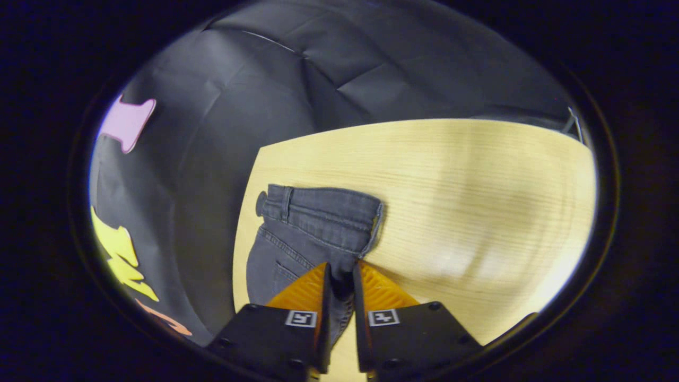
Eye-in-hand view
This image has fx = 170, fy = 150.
i need the depth for point [336, 210]
No need to be exact.
156 millimetres, roughly.
Report the depth value at point [412, 303]. No need to be exact.
Roughly 72 millimetres from the viewpoint.
Which one is closer up, point [385, 258] or point [364, 185]?
Point [385, 258], it seems.
Which would the camera see as farther away: point [338, 279] or point [444, 286]?
I'd go with point [338, 279].
Is point [449, 156] in excess of 50 millimetres from the lens? (Y/N)
Y
Point [412, 303] to point [385, 258], how far? No need to be exact.
Just about 58 millimetres.
Could you work out the distance between point [449, 156] and point [364, 185]? No need to be exact.
My estimate is 85 millimetres.
